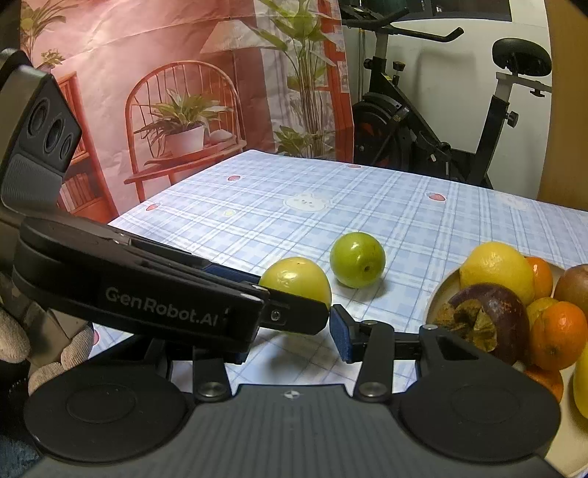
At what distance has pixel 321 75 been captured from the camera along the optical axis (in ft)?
3.125

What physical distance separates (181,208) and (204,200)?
1.56 inches

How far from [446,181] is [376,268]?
0.287 meters

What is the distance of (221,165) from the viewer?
58.2 cm

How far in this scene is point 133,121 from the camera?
0.719m

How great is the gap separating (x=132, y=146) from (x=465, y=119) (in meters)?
1.345

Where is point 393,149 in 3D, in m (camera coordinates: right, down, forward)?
(0.438, -0.409, 1.091)

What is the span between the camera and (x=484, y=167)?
0.764 meters

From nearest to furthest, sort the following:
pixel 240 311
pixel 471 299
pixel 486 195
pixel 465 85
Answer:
pixel 240 311 < pixel 471 299 < pixel 486 195 < pixel 465 85

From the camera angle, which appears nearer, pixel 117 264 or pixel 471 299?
pixel 117 264

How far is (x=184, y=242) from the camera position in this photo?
32.0cm

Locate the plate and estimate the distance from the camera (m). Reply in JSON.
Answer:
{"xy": [439, 294], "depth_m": 0.174}

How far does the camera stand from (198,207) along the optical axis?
399mm

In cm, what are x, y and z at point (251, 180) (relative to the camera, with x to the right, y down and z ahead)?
(-7.1, -11.0, 46.8)

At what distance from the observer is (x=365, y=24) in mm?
717

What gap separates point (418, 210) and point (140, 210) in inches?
17.37

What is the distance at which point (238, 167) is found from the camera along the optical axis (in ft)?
1.784

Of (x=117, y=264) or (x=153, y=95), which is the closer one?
(x=117, y=264)
